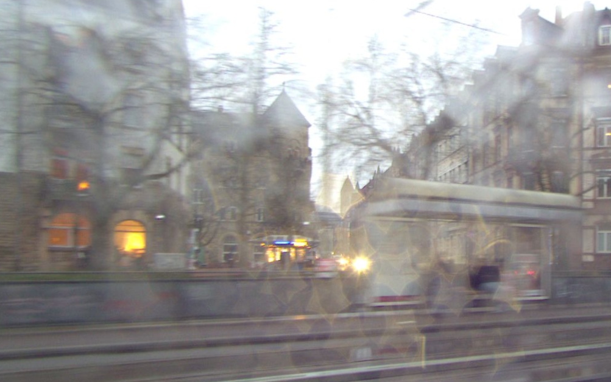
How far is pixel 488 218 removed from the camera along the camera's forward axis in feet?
46.8

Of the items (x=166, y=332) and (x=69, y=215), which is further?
(x=69, y=215)

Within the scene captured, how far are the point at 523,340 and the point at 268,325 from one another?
725 cm

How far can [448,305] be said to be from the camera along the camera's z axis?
42.1ft

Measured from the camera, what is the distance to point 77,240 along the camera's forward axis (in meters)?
38.1

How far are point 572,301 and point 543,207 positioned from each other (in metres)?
3.17

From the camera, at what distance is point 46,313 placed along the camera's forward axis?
10552mm

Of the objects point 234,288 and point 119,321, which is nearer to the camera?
point 119,321

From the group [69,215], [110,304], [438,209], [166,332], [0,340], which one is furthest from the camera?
[69,215]

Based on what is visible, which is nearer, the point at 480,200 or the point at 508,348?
the point at 480,200

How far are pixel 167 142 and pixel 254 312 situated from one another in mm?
33125

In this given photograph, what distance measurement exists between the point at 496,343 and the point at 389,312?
2779mm

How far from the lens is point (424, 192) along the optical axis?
12.0 metres

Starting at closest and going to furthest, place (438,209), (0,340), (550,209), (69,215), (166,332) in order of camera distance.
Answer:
(0,340) → (166,332) → (438,209) → (550,209) → (69,215)

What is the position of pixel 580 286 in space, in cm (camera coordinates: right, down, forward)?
(756, 249, 1541)

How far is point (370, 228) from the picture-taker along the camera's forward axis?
12.8 meters

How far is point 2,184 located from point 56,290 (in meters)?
28.1

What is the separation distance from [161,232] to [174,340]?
1266 inches

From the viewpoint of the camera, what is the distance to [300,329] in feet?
33.5

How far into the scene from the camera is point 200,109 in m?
25.5

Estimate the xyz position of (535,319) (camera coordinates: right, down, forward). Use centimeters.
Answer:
(493, 263, 1216)

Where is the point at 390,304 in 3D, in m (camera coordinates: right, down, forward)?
(1.85, 2.38, 12.85)

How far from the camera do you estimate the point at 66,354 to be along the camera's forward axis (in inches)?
339
